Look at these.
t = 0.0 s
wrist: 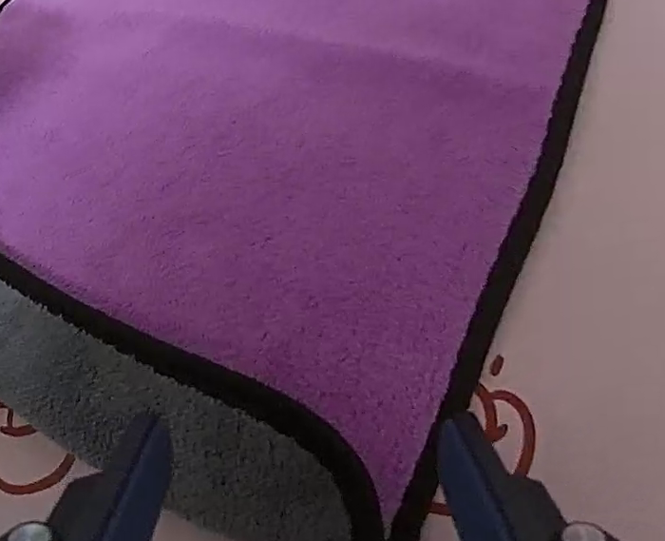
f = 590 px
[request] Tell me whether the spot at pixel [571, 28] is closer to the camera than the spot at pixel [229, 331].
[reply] No
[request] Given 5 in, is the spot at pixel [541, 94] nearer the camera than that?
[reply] No
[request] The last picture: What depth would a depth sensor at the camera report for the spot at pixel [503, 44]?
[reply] 7.5 in.
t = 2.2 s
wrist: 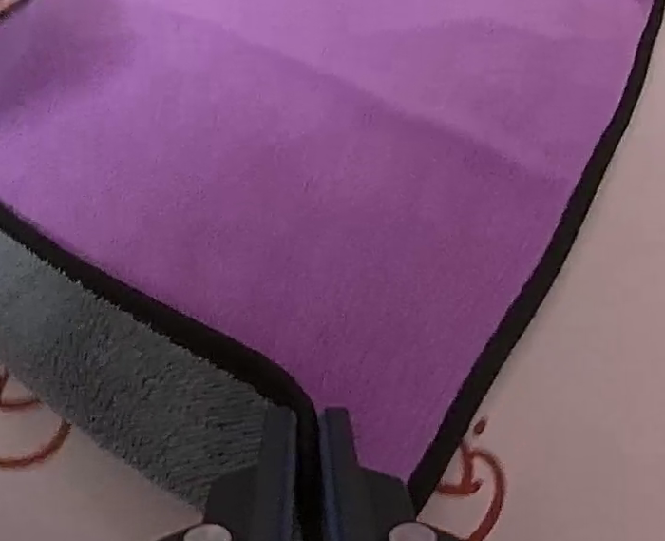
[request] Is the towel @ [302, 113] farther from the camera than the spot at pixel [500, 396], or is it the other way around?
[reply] The towel @ [302, 113] sits farther back.
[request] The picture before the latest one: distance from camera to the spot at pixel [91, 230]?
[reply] Looks like 7.4 in.
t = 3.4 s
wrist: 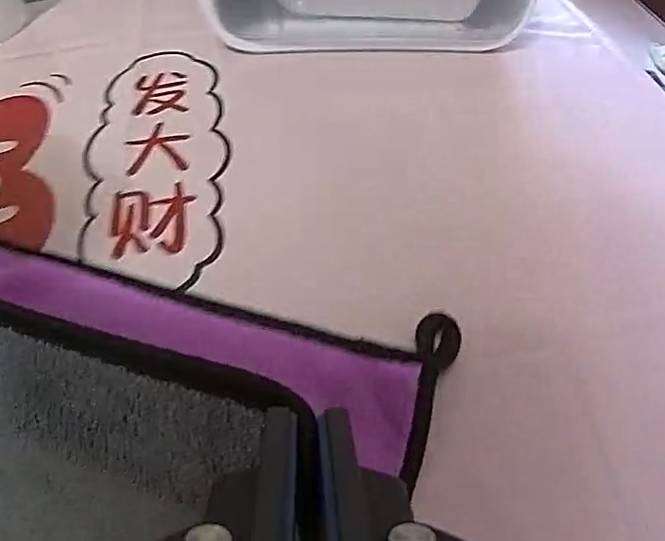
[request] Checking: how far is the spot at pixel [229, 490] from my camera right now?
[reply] The camera is 3.4 in from the spot at pixel [229, 490].
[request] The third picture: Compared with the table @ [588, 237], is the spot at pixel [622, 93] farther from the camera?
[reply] Yes
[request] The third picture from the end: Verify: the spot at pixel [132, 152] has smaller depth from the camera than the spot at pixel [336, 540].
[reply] No
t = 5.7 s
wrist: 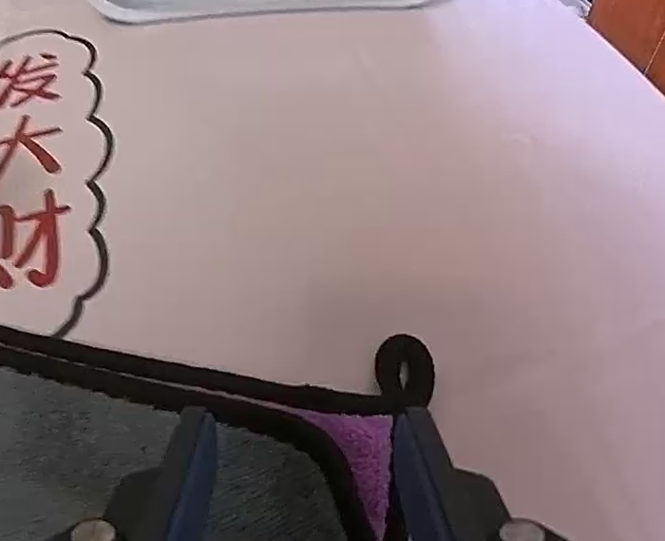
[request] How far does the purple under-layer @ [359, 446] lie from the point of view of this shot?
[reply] 6.6 in, roughly.
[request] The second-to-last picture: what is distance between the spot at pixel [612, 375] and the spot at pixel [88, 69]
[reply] approx 15.4 in
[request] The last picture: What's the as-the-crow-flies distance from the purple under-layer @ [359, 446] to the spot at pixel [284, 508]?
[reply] roughly 1.2 in
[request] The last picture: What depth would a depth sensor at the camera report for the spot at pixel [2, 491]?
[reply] 5.6 in.
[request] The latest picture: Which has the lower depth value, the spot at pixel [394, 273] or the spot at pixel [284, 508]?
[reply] That would be the spot at pixel [284, 508].
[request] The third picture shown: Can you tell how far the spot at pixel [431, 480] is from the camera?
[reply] Looks like 8.5 in.
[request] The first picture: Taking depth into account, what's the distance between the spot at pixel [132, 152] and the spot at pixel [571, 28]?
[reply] About 6.6 in apart.
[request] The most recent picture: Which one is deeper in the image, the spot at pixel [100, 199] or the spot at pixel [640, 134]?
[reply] The spot at pixel [640, 134] lies farther out.
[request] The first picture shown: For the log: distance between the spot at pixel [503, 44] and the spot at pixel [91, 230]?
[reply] Around 6.3 in, point to point.
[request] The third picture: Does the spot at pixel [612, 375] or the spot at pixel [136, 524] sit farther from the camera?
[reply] The spot at pixel [612, 375], by depth.
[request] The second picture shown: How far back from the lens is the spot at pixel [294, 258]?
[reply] It's about 7.3 in away.
